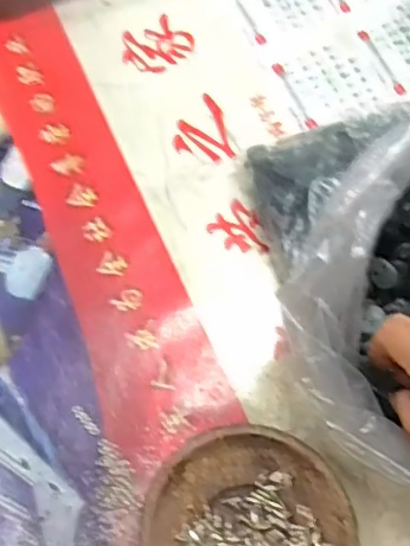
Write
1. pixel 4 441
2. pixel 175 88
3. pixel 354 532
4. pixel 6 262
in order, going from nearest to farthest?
pixel 354 532 < pixel 4 441 < pixel 6 262 < pixel 175 88

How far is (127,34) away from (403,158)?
0.823 ft

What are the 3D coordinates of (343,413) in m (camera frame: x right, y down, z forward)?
(0.071, 0.073, 0.343)

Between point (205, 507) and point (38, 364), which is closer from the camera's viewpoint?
point (205, 507)

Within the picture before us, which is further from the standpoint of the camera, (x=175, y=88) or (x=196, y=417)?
(x=175, y=88)

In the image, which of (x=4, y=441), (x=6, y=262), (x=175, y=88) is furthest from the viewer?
(x=175, y=88)

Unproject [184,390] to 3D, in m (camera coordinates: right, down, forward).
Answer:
(-0.012, 0.071, 0.402)

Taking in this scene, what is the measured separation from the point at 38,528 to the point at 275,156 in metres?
0.263

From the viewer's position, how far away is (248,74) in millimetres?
490

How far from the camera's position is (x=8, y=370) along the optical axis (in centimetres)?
41.0

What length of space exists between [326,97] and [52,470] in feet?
1.024

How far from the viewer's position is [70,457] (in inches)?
15.25

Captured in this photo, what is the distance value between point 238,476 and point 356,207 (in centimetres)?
16.2

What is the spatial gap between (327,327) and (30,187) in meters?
0.228

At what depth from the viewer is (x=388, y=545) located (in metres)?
0.360

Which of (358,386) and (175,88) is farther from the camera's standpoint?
(175,88)

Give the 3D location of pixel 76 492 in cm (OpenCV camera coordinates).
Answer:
(-7.3, 12.5, 38.0)

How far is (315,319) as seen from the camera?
356 mm

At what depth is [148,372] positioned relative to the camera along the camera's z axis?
406 millimetres

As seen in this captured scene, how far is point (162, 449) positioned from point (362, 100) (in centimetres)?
27.9

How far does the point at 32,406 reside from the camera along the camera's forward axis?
15.77 inches

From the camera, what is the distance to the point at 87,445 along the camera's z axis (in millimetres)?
390

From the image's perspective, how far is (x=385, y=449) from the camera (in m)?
0.340
